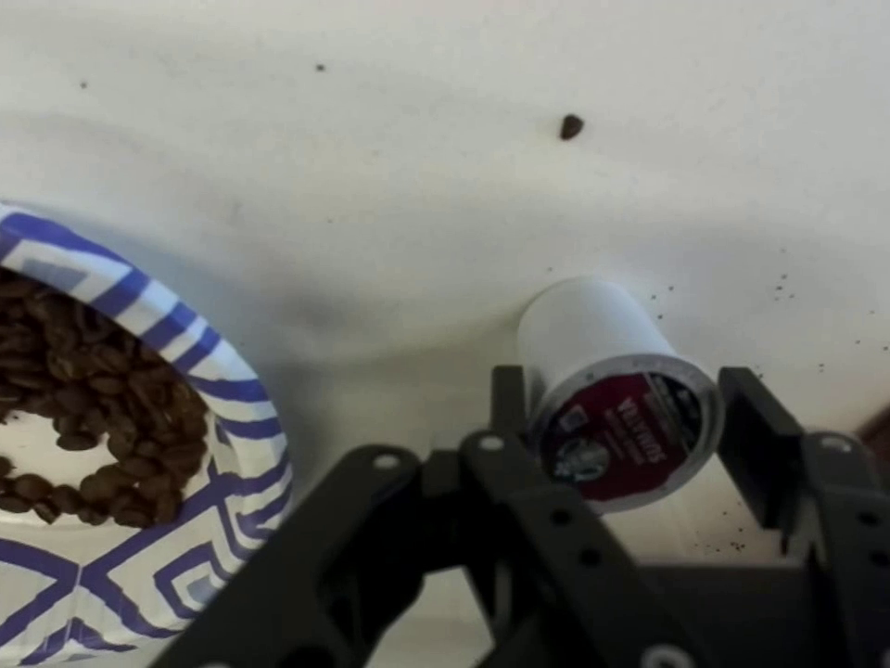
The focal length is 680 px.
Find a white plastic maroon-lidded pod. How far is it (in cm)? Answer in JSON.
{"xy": [623, 402], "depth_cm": 15.4}
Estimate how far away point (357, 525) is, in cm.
10.0
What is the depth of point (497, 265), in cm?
18.0
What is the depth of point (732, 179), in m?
0.173
